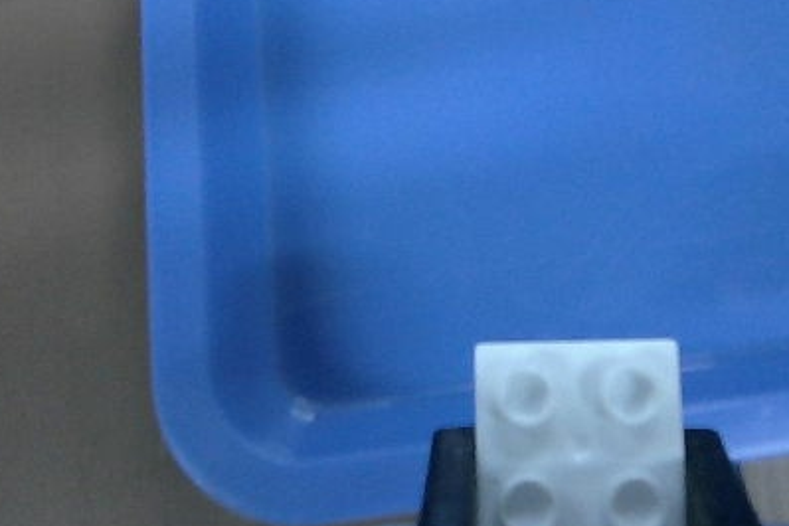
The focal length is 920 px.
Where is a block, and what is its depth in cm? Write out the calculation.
Pixel: (580, 420)
Edges: (477, 451), (683, 447)
Apparent size = sqrt((683 - 477)**2 + (451 - 447)**2) = 206 px
Physical size ~ 3.3 cm
Distance from the camera = focal length * physical size / apparent size = 920 * 3.3 / 206 = 14.7 cm
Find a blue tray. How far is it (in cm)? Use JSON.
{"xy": [590, 0], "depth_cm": 24.0}
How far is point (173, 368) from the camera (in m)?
0.20
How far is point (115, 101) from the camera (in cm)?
22.3
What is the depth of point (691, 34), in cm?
23.9
